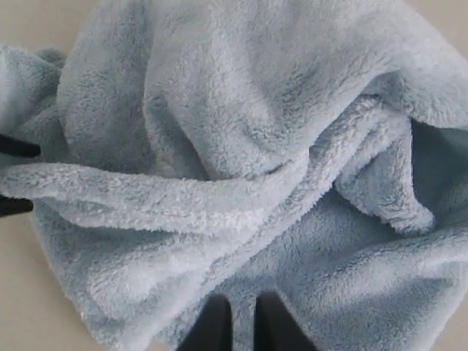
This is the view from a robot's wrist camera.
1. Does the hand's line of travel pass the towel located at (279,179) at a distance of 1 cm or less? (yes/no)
no
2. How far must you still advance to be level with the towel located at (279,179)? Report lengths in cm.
7.7 cm
